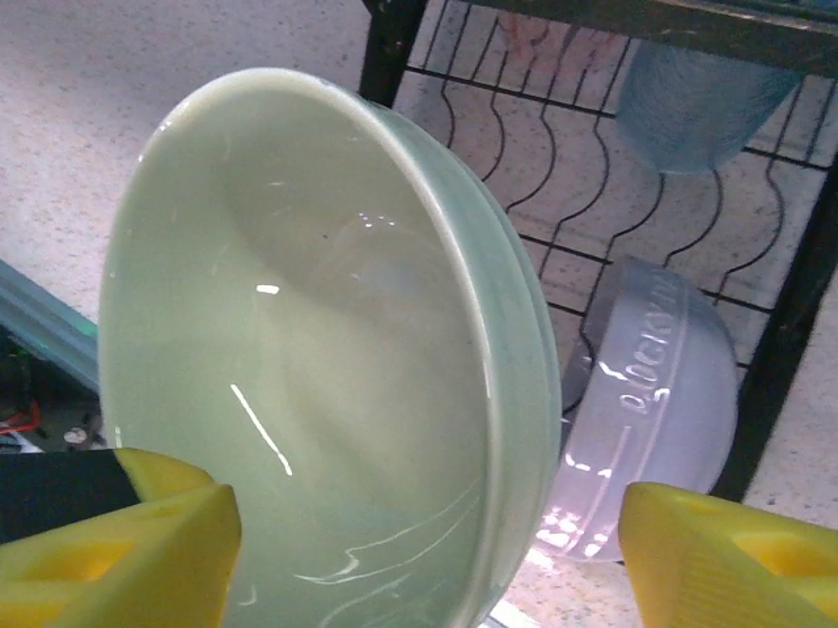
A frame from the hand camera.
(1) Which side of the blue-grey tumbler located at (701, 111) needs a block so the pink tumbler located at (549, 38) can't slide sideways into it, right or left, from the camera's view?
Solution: left
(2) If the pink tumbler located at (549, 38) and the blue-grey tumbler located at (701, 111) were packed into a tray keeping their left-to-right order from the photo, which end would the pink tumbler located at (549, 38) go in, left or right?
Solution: left
